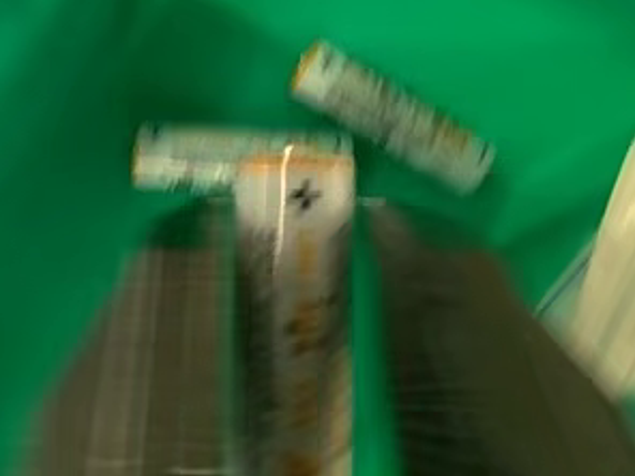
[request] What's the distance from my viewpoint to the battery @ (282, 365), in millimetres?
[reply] About 98 mm.
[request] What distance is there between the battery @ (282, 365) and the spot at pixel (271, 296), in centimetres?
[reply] About 0.8 cm apart.
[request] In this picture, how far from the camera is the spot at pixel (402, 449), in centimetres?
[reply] The depth is 7.9 cm.
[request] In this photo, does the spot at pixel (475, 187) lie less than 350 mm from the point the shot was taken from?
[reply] Yes
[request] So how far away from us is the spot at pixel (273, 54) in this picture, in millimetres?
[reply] Estimated at 204 mm.
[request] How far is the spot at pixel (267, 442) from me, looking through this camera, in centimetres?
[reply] Depth: 9.8 cm.
